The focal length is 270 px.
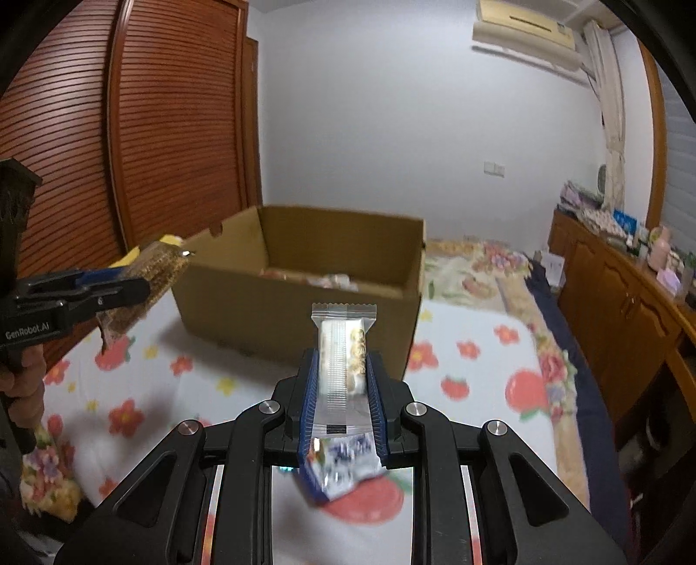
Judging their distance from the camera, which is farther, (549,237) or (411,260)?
(549,237)

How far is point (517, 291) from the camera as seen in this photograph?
3.051 ft

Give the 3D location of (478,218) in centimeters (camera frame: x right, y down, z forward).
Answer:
(107.8, -54.1, 184.8)

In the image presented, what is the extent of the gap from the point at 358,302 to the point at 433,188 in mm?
1932

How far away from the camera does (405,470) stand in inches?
7.34

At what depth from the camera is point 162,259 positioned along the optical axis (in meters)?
0.156

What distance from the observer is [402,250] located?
0.420 metres

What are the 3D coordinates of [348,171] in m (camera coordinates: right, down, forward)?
(0.062, -0.922, 1.979)

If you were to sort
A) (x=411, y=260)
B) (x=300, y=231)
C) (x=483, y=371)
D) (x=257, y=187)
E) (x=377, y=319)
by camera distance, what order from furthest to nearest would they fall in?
(x=257, y=187) → (x=300, y=231) → (x=411, y=260) → (x=483, y=371) → (x=377, y=319)

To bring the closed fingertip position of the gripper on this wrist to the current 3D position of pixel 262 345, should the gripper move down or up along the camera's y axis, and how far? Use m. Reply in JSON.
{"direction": "down", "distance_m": 0.030}

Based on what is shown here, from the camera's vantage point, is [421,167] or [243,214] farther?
[421,167]

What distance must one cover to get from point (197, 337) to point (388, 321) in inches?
10.54

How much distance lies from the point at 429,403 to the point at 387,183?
6.396 ft

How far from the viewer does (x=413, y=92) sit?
1511 millimetres

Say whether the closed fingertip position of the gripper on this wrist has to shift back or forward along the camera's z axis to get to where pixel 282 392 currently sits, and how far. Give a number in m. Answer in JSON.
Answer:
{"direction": "back", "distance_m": 0.045}

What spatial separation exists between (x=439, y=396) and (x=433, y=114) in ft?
6.467

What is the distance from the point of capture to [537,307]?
829mm

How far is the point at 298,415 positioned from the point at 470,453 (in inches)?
2.02

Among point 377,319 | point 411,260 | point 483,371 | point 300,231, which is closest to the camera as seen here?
point 377,319

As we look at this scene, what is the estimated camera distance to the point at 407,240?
410 mm

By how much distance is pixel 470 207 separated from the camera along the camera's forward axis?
1.832 metres

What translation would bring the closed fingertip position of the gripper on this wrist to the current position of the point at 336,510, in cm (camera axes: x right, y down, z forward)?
(-0.4, 14.0, 2.7)

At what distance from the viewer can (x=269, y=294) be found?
0.243 m

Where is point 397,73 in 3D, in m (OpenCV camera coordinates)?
(0.413, -1.563, 1.461)

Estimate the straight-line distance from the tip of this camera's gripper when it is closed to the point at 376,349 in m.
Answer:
0.118

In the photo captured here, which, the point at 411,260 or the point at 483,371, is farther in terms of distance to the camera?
the point at 411,260

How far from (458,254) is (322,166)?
136.7 centimetres
